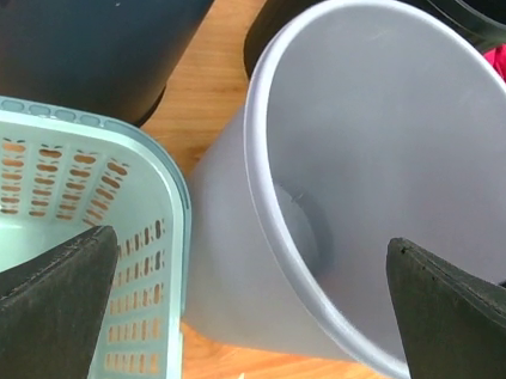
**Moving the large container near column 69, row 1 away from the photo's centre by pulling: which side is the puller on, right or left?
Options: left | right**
left

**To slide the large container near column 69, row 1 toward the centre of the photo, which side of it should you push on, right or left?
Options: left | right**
left

